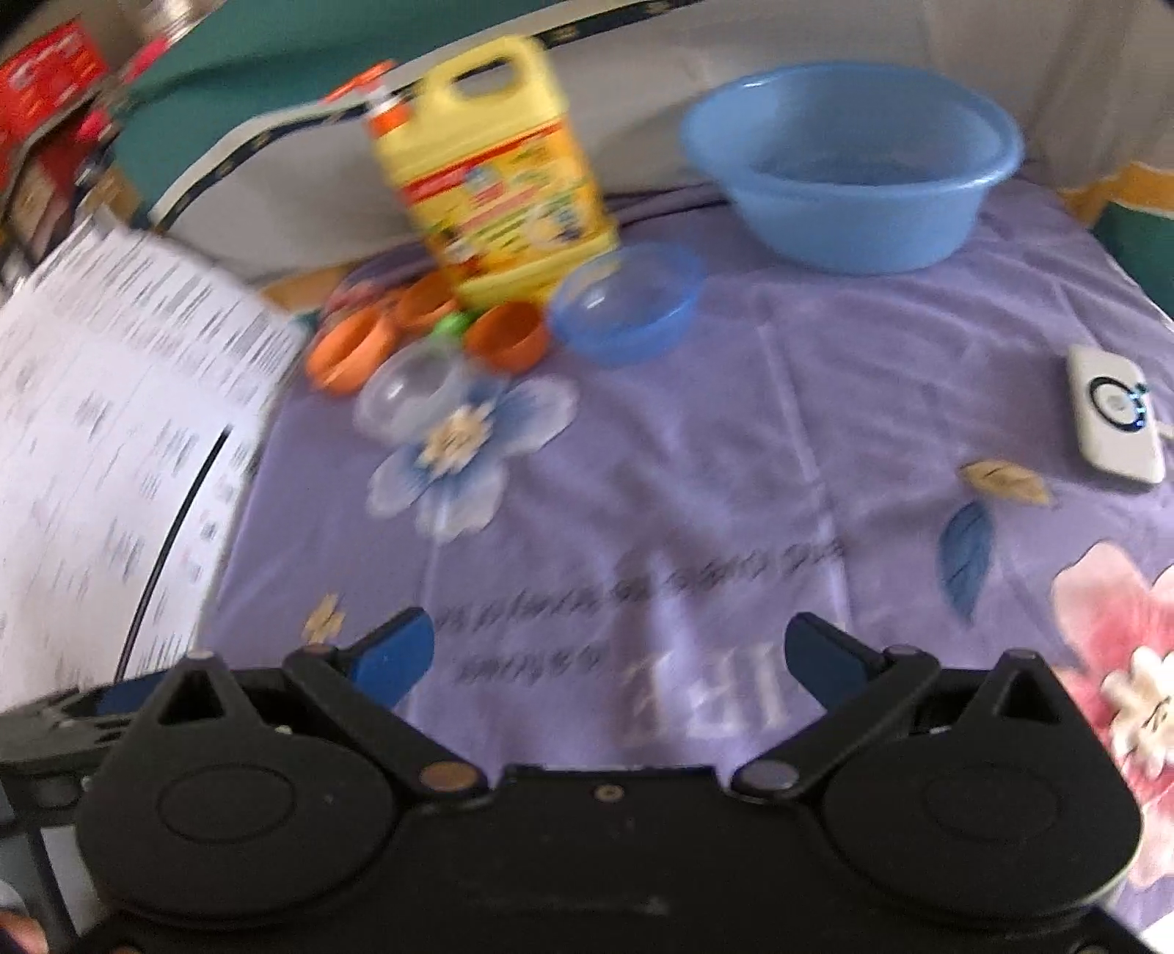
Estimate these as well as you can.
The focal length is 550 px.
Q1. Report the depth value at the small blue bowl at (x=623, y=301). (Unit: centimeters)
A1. 40.2 centimeters.

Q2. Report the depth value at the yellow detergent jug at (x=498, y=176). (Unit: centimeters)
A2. 35.9 centimeters.

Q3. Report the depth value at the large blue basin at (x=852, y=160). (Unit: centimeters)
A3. 41.8 centimeters.

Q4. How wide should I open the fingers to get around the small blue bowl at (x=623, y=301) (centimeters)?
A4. 10.7 centimeters.

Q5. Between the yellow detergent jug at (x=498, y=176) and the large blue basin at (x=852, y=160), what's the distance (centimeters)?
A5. 33.3 centimeters.

